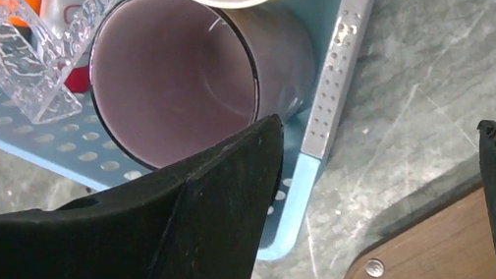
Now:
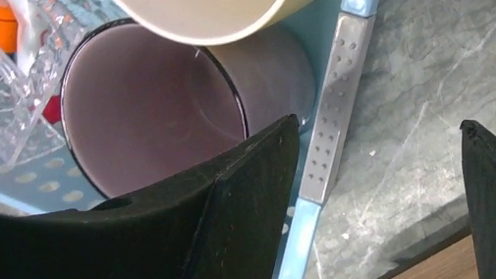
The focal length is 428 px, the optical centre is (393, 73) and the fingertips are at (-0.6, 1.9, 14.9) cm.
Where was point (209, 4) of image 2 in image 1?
out of view
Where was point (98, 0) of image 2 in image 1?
out of view
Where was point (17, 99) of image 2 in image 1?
[46, 61]
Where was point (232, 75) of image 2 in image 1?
[248, 40]
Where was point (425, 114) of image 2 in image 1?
[415, 95]
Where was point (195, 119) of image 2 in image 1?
[203, 92]
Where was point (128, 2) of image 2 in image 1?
out of view
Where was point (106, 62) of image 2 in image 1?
[134, 27]
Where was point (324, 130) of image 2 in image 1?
[323, 103]
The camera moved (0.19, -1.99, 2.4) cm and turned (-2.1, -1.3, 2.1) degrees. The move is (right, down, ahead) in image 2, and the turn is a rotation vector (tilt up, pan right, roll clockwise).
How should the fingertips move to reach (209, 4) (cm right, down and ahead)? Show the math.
Match in image 1: out of view, so can't triangulate
Depth ≈ 16.6 cm
Right of the camera = (x − centre x) × depth ÷ focal length = (209 − 393) × 16.6 ÷ 428 = -7.1 cm
Down from the camera = (y − centre y) × depth ÷ focal length = (4 − 73) × 16.6 ÷ 428 = -2.7 cm
From the fingertips = (right, down, depth) − fingertips = (-7.1, -2.7, 16.6) − (-0.6, 1.9, 14.9) = (-6.5, -4.6, 1.7) cm
Is that point where the fingertips would close? no
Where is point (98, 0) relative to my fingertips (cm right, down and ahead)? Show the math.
Match in image 1: out of view, so can't triangulate
Depth ≈ 18.4 cm
Right of the camera ≈ -12.9 cm
Down from the camera ≈ -3.2 cm
From the fingertips = (right, down, depth) − fingertips = (-12.9, -3.2, 18.4) − (-0.6, 1.9, 14.9) = (-12.3, -5.1, 3.5) cm
Is that point where the fingertips would close? no
